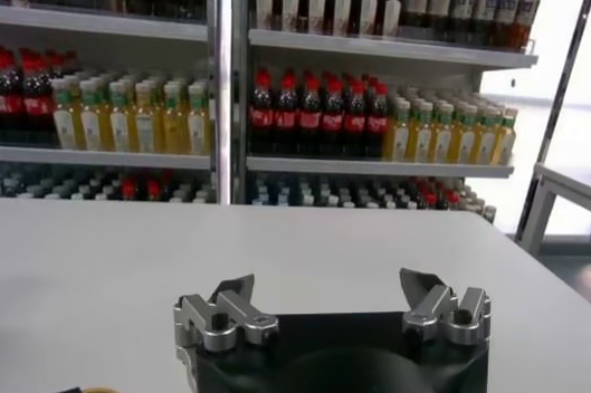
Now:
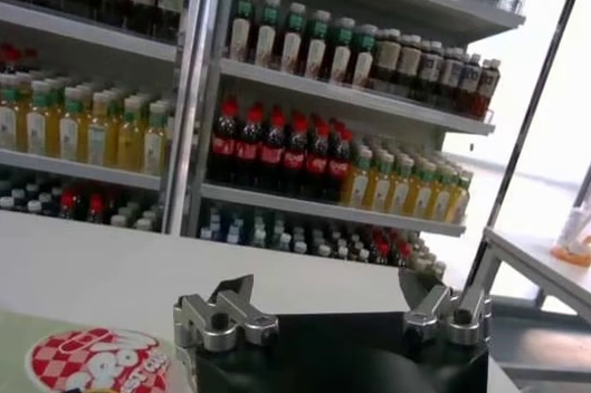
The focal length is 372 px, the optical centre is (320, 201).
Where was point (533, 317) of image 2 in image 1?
[589, 253]
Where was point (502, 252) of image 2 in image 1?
[556, 187]
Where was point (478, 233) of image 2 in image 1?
[528, 172]
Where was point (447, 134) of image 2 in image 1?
[485, 73]
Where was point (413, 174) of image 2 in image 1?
[454, 120]
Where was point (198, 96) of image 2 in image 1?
[231, 72]
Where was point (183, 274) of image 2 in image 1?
[257, 237]
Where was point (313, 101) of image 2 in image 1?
[342, 59]
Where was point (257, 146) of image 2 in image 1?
[295, 113]
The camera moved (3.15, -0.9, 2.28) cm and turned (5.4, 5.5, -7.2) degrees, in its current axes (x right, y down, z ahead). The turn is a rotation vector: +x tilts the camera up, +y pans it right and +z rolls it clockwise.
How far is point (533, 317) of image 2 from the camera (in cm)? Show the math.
Same point in image 1: (589, 253)
Lens distortion: small
Corrected for the turn = (589, 253) rotated by (-5.4, -5.5, 7.2) degrees = (533, 315)
Shift in y = 315 - 317 = -2 px, too small to triangulate
Depth ≈ 236.3 cm
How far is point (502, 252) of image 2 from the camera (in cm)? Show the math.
Same point in image 1: (556, 187)
Lens distortion: small
Corrected for the turn = (556, 187) rotated by (-5.4, -5.5, 7.2) degrees = (507, 248)
Shift in x = 507 - 502 = 5 px, too small to triangulate
Depth ≈ 105.1 cm
